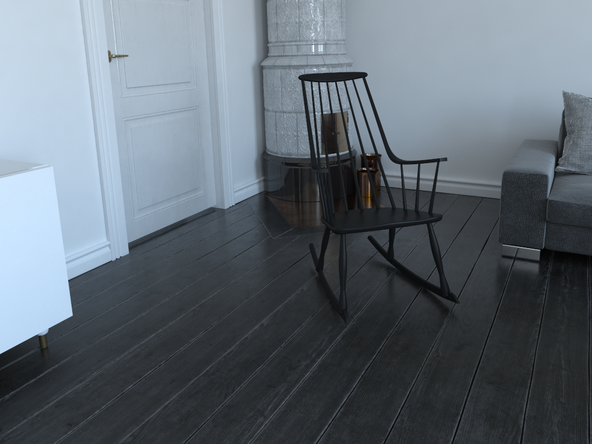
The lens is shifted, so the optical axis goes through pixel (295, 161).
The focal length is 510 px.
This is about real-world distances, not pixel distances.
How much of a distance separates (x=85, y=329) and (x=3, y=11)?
1437 millimetres

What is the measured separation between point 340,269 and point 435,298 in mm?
508

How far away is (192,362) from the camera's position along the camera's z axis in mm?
1903

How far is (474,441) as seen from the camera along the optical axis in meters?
1.48

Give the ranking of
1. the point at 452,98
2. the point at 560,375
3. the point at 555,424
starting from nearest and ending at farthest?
the point at 555,424
the point at 560,375
the point at 452,98

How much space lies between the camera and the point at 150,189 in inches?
125

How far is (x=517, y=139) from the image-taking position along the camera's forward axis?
3.68 meters

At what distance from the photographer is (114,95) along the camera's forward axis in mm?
2886

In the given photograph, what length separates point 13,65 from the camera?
2.31 meters

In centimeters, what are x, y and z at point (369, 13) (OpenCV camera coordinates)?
(58, -117, 403)

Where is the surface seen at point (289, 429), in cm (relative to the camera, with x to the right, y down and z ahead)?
(-2, 82, 155)

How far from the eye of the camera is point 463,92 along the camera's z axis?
12.4ft

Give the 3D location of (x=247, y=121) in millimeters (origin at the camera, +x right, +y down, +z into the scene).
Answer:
(-376, -313, 3964)

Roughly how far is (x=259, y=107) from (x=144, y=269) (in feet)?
5.84

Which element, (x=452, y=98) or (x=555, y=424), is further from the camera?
(x=452, y=98)

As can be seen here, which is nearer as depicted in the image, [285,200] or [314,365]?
[314,365]

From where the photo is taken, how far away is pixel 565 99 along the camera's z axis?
3042mm

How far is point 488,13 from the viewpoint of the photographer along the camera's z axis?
3604 mm

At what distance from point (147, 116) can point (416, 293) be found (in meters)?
1.88

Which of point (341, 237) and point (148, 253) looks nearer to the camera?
point (341, 237)

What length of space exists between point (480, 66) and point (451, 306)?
207cm

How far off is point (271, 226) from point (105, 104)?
1.29m

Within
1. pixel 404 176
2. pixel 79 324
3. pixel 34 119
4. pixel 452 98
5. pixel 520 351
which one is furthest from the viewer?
pixel 404 176
